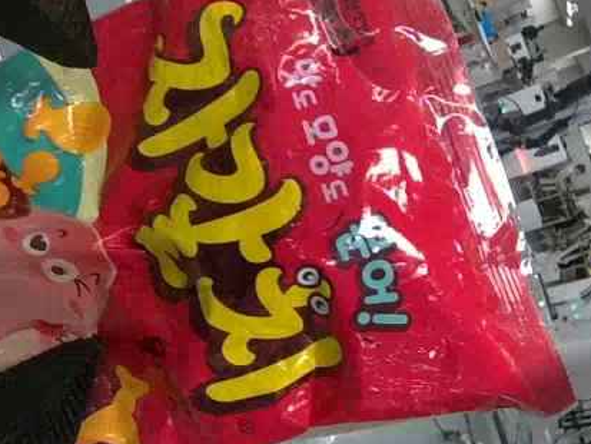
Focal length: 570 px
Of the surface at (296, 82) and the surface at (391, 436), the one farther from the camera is the surface at (391, 436).
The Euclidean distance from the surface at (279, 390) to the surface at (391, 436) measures 274 centimetres.
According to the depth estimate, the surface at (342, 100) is 16 centimetres from the camera.
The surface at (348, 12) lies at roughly 17 centimetres from the camera.
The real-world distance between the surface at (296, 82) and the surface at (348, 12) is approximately 3 centimetres.
